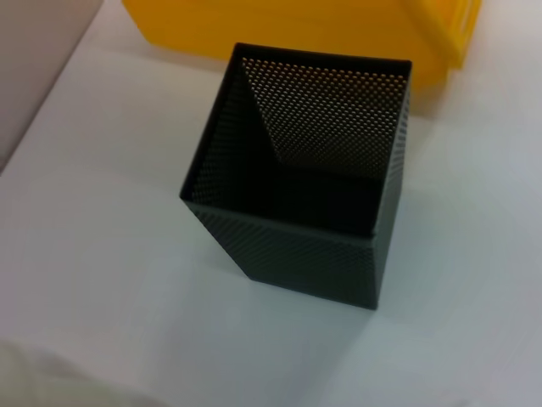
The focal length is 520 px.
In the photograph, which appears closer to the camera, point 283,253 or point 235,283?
point 283,253

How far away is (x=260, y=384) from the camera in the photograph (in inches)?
10.19

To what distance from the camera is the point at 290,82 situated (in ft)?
0.730

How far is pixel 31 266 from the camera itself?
316mm

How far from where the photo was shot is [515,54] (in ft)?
0.997

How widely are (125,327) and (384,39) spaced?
0.205 metres

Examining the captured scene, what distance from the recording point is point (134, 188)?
323mm

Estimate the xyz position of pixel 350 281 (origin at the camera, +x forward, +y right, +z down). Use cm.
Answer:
(22.2, 3.4, 3.3)

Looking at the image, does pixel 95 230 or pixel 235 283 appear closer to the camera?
pixel 235 283

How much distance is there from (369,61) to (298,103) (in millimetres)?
47

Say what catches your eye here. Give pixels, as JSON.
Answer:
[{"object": "empty black mesh pen holder", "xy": [296, 178]}]

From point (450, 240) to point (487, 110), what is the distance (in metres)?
0.081

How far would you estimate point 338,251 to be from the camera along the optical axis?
187 mm

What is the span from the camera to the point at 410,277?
0.868 feet

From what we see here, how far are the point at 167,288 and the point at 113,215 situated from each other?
63mm

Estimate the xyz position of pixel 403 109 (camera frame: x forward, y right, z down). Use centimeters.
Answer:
(18.8, 4.8, -3.4)

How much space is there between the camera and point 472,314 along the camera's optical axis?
0.824 ft

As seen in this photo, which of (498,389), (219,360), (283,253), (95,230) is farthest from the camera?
(95,230)
